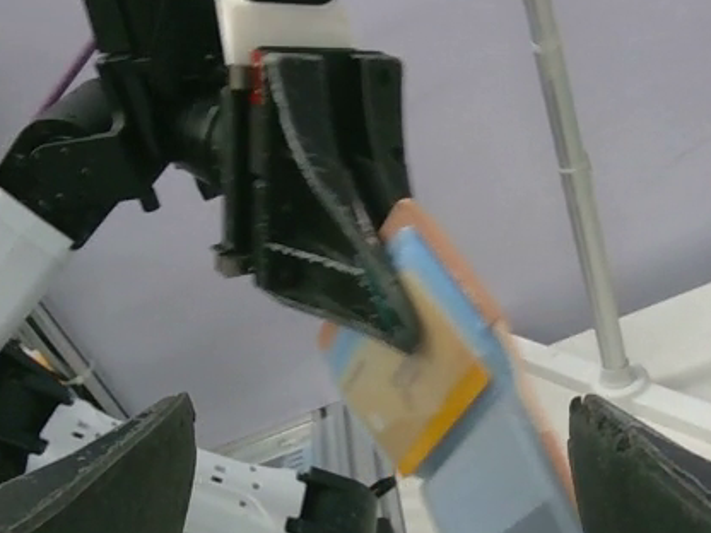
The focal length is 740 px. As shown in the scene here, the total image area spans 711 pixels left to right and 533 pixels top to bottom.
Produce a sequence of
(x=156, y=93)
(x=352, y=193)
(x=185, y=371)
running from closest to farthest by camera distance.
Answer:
1. (x=352, y=193)
2. (x=156, y=93)
3. (x=185, y=371)

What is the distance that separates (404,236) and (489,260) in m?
0.557

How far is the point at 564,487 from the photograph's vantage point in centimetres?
23.6

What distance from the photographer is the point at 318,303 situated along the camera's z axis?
31.1 centimetres

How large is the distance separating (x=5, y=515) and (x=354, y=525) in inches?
19.26

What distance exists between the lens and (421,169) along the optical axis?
30.25 inches

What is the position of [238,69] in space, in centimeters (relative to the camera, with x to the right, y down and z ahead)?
(-4.6, -7.8, 30.2)

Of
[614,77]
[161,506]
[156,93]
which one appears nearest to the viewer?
[161,506]

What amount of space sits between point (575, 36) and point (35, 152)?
1.726 feet

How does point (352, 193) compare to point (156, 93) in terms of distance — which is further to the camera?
point (156, 93)

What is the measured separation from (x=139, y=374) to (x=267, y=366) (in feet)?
0.483

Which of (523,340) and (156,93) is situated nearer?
(156,93)

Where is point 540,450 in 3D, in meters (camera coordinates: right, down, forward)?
(0.063, 0.062, 0.243)

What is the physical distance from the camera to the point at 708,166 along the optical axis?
0.786 m

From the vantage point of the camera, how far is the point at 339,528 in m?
0.536

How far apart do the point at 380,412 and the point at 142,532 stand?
198 mm

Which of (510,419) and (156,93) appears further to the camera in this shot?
(156,93)

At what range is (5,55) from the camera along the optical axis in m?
0.695

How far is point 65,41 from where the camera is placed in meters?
0.693

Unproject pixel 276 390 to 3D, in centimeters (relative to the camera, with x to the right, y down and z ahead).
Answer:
(-9.5, 15.0, 88.7)

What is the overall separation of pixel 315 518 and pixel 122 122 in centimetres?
31.9

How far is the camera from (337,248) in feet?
0.989

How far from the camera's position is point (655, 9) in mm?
710
